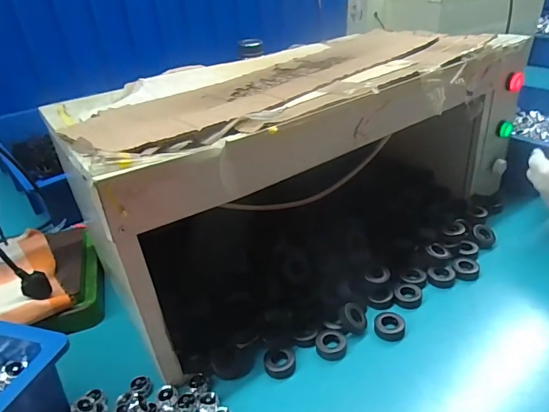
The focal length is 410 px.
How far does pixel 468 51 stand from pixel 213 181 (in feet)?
1.441

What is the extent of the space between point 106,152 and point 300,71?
344mm

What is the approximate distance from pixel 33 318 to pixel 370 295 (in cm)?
44.4

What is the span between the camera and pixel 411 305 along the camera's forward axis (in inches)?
21.86

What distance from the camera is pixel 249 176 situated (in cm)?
41.7

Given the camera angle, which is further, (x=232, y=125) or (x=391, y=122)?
(x=391, y=122)

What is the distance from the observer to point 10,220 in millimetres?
806

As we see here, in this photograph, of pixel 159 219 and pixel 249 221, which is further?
pixel 249 221

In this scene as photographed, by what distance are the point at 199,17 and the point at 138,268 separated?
500mm

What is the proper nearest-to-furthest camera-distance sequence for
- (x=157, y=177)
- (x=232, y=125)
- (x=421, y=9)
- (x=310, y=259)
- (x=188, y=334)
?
(x=157, y=177) < (x=232, y=125) < (x=188, y=334) < (x=310, y=259) < (x=421, y=9)

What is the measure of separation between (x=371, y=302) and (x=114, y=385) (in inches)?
15.62

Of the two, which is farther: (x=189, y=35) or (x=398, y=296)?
(x=189, y=35)

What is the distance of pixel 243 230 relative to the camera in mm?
568

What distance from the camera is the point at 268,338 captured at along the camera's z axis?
0.513 m

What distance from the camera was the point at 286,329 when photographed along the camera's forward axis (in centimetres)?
52.4

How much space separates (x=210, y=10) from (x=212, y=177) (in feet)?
1.503

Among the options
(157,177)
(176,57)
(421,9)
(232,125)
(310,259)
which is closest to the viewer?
(157,177)

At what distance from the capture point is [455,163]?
726 millimetres

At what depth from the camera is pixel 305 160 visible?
0.449 m

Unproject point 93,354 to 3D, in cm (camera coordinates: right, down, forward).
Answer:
(-26.0, 21.4, 58.6)

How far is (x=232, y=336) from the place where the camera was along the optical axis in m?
0.509

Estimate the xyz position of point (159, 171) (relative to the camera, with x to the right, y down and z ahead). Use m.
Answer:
(-0.103, -0.031, 0.365)

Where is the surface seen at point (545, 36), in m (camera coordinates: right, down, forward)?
(1.169, -0.733, 1.756)
